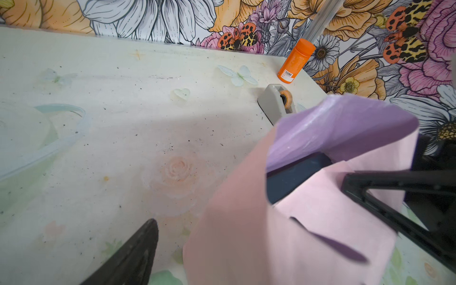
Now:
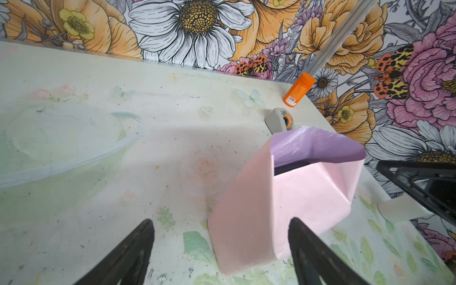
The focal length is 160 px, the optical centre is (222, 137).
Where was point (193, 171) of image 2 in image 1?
[162, 179]
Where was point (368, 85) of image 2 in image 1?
[376, 49]
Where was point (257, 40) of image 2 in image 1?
[242, 3]
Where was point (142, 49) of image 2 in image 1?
[90, 20]
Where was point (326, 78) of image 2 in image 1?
[326, 47]
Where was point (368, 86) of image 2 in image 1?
[376, 50]
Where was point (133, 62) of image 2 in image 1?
[77, 37]
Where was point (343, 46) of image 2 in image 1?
[345, 5]
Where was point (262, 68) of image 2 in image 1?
[251, 39]
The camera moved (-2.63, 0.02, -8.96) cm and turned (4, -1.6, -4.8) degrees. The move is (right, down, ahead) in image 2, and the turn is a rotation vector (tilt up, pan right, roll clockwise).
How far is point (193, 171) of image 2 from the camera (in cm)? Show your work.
Match in image 1: (162, 179)
Lens distortion: small
With the camera's turn undone = (162, 179) rotated by (-4, 1.6, 4.8) degrees = (162, 186)
Shift in x = 162 - 193 = -31 px
Pixels from centre = 162 - 222 = -60 px
Depth = (focal length × move right - pixels from centre × move ahead) / shift = (160 × (-2.63) - (-60) × (-8.96)) / (-31) = (-420.8 - 537.6) / (-31) = -958.4 / (-31) = 30.9 cm
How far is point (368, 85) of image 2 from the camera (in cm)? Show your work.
Match in image 1: (376, 49)
Lens distortion: small, but non-square pixels can throw off triangulation
Estimated depth ≈ 59.0 cm
